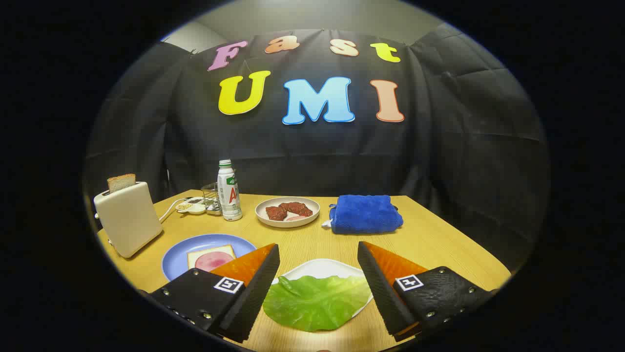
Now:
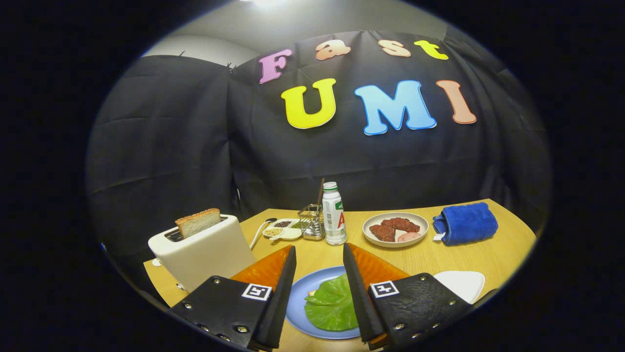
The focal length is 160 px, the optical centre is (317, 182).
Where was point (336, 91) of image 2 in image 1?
[267, 82]
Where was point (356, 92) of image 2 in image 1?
[286, 84]
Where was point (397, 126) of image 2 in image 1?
[314, 118]
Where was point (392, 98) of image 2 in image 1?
[317, 92]
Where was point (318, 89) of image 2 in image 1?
[252, 79]
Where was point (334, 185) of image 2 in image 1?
[228, 161]
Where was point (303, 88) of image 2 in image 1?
[240, 77]
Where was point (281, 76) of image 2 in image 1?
[227, 65]
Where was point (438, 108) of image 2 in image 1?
[363, 104]
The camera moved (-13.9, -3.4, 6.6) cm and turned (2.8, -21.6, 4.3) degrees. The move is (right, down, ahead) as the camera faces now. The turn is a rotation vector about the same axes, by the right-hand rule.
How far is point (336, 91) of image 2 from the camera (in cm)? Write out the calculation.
Match in image 1: (267, 82)
Lens distortion: too large to triangulate
Depth by eye ~ 72.0 cm
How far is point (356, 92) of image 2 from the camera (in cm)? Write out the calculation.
Match in image 1: (286, 84)
Lens distortion: too large to triangulate
Depth by eye ~ 68.3 cm
